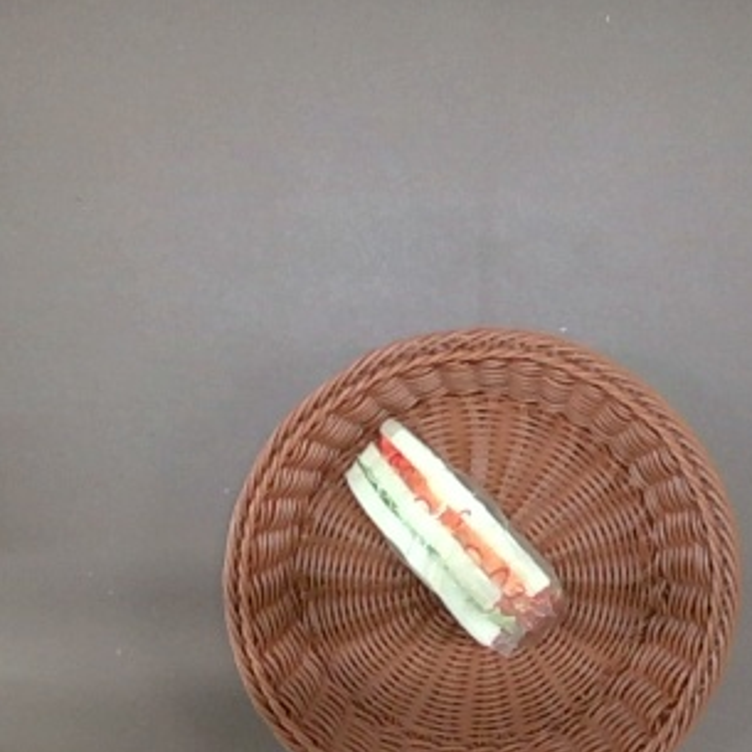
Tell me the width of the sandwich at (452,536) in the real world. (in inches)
2.0
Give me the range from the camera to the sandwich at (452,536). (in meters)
0.495
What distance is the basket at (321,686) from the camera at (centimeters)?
58.7
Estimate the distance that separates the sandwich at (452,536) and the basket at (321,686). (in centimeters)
15.2
